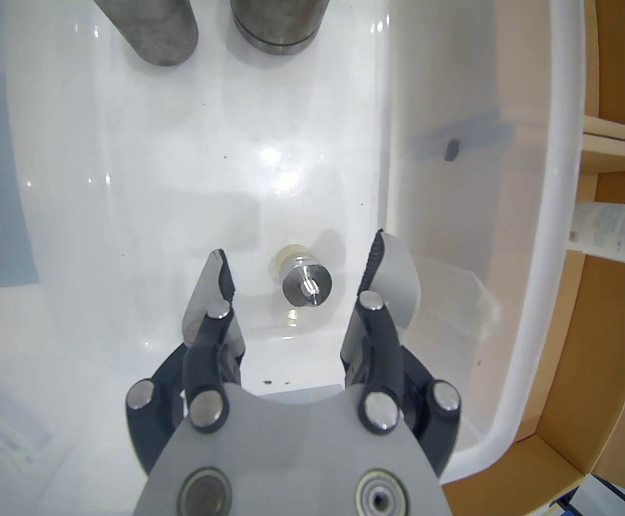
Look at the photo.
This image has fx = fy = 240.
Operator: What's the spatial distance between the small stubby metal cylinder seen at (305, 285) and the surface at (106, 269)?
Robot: roughly 126 millimetres
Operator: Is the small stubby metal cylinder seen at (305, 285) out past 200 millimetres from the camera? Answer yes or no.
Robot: no
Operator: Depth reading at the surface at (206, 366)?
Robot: The camera is 68 millimetres from the surface at (206, 366).
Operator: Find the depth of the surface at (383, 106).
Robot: I'd say 148 millimetres.
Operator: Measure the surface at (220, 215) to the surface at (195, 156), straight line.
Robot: Best guess: 38 millimetres.
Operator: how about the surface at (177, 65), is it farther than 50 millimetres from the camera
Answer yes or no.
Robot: yes
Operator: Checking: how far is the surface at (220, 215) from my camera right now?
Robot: Close to 147 millimetres.
